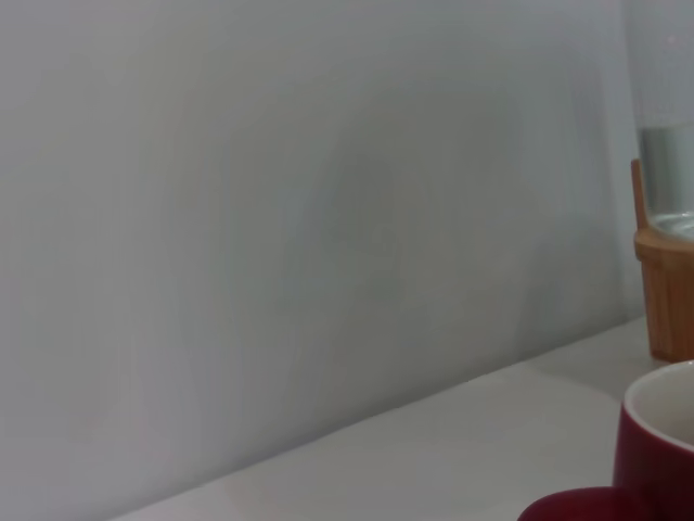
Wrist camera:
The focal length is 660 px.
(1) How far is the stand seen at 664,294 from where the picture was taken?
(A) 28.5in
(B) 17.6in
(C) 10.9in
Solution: B
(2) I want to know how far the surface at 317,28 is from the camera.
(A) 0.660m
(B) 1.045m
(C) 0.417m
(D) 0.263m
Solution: C
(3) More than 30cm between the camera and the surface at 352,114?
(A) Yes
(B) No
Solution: A
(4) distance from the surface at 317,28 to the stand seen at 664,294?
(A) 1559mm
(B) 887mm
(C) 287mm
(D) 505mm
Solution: C
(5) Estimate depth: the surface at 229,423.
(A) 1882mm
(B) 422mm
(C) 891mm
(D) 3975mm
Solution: B
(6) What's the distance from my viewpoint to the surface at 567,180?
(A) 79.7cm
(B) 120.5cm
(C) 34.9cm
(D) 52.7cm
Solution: D
